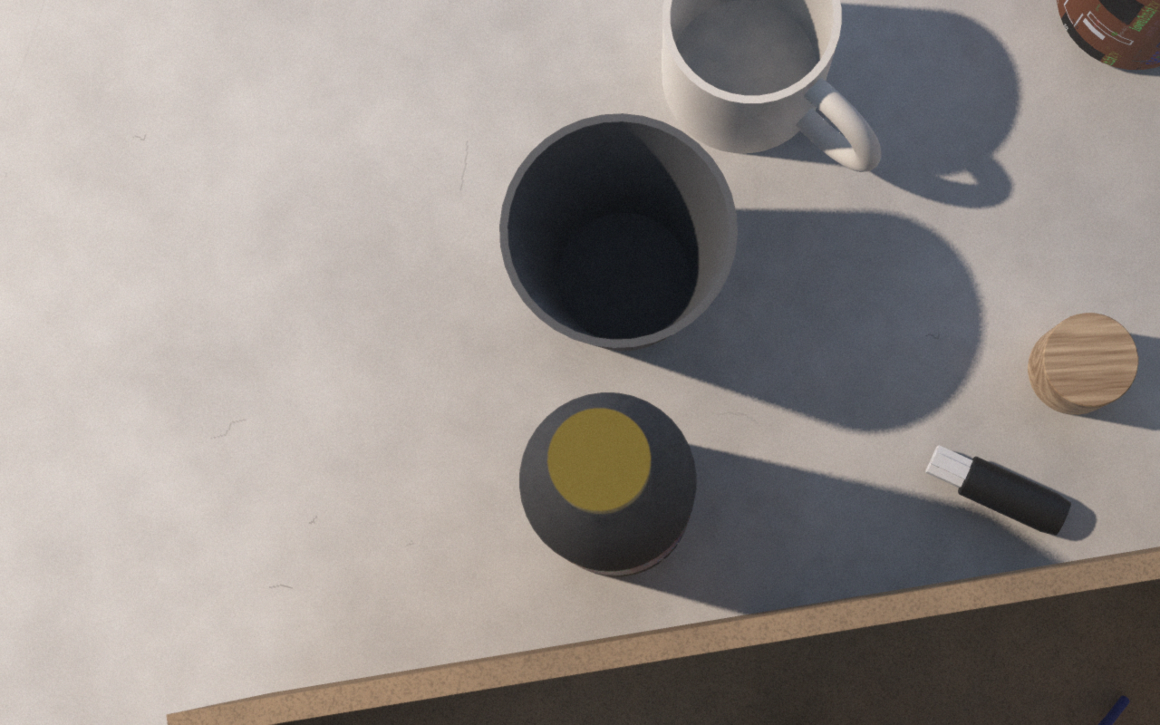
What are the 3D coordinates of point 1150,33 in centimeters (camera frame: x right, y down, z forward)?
(22.1, -12.7, 75.9)

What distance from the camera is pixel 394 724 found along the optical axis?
0.789m

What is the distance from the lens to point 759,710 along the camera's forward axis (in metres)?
0.783

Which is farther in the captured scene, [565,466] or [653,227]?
[653,227]

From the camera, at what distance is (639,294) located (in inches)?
31.71

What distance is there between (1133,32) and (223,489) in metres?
0.406

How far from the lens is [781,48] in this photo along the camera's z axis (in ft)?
2.677

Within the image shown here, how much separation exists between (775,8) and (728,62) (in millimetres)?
30

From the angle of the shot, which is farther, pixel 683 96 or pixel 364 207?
pixel 364 207

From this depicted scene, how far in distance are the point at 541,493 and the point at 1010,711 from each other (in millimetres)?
250

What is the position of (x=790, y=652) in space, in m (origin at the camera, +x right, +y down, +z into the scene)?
(0.084, 0.116, 0.786)

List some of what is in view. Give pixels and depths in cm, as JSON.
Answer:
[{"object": "mug", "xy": [760, 65], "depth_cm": 81.5}, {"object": "bottle", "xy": [608, 483], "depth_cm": 56.9}]

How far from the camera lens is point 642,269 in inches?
31.76

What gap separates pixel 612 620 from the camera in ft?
2.602

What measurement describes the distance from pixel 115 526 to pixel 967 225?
37.2 centimetres

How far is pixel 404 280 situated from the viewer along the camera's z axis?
32.06 inches

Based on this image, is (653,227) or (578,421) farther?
(653,227)

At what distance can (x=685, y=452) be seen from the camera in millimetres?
656
